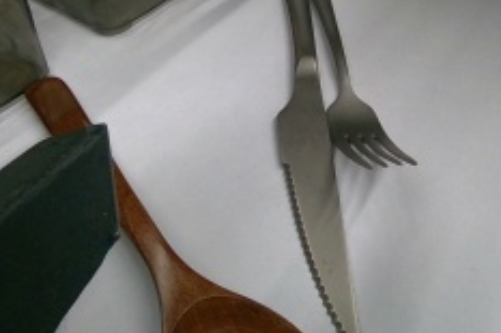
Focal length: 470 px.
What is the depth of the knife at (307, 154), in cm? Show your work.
Real size ~ 2.0 cm
Endpoints: (280, 159), (331, 151)
Size in the image = sqrt((331 - 280)**2 + (159 - 151)**2) = 52 px
Distance from the camera = focal length * real size / size in the image = 470 * 2.0 / 52 = 18.1 cm
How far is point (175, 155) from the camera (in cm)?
18.2
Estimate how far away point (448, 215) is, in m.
0.178
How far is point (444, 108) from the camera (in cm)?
21.9
